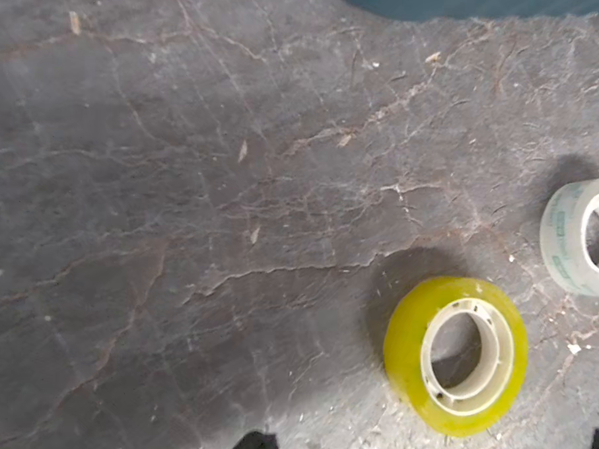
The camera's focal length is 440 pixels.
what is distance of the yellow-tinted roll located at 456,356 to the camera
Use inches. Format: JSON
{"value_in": 6.3}
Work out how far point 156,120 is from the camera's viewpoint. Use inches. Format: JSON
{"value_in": 5.8}
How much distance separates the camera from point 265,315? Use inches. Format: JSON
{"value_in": 5.9}
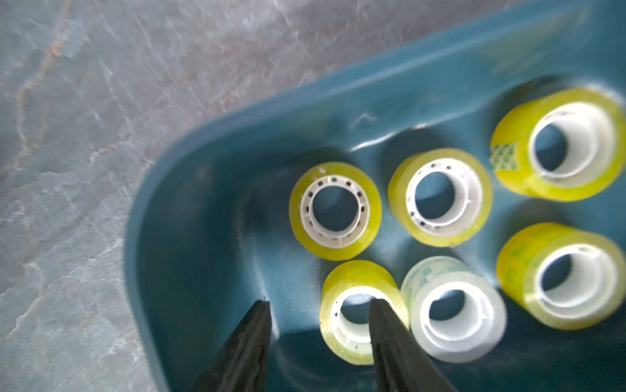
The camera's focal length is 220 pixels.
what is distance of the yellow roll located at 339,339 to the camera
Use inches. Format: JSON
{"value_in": 4.8}
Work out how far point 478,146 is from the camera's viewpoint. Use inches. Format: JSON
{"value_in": 4.8}
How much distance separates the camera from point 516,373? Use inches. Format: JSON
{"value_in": 4.7}
